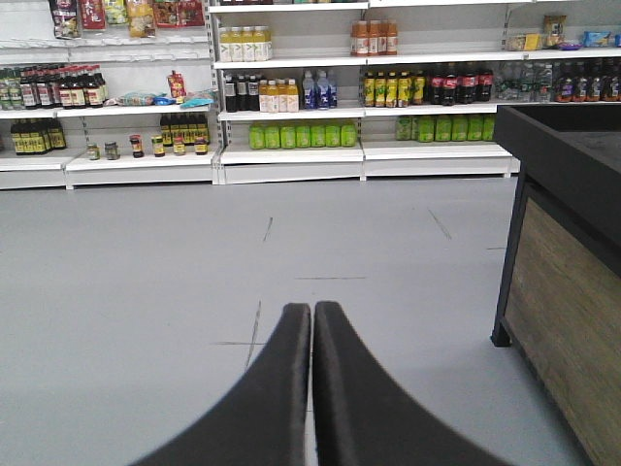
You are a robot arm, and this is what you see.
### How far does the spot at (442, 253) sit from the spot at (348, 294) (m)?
0.53

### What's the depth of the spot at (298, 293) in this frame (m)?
1.83

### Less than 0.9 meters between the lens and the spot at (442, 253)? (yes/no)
No.

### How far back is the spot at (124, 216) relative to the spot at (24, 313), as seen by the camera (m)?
0.81

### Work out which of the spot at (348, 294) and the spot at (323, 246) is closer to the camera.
spot at (348, 294)

